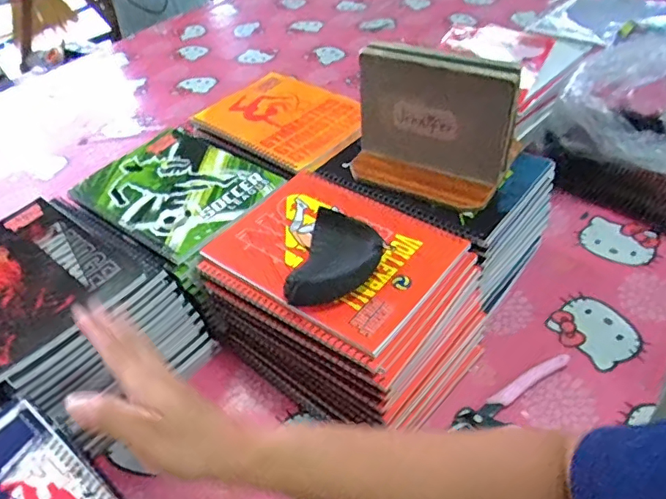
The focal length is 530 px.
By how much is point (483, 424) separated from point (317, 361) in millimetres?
160

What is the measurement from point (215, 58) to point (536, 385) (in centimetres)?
91.7

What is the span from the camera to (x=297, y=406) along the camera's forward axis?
49.6 centimetres

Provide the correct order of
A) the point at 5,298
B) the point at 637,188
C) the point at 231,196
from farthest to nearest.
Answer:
the point at 637,188 > the point at 231,196 > the point at 5,298

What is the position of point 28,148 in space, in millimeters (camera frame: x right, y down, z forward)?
(-516, -171, 899)

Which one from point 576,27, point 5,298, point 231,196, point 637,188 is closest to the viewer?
point 5,298

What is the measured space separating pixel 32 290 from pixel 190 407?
238mm

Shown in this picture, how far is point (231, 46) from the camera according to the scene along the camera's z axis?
1132 millimetres

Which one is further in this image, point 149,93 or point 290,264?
point 149,93

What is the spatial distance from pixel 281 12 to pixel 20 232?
0.942 meters

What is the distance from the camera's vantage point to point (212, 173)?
0.585m

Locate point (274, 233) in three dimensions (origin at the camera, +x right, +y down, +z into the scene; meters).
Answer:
(-0.056, -0.015, 0.502)

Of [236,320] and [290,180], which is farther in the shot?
[290,180]

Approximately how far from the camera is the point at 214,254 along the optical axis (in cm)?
48.6

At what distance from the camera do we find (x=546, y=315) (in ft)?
1.817

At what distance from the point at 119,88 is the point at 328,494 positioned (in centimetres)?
94.6

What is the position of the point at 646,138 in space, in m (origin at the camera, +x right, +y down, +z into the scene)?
(0.370, -0.131, 0.629)

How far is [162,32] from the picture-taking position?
3.999 feet

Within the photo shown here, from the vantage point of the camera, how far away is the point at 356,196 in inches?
20.85

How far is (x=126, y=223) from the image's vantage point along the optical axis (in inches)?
21.06

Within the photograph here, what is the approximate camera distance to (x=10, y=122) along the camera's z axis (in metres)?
0.991

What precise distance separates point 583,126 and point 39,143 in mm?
842

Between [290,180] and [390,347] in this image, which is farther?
[290,180]
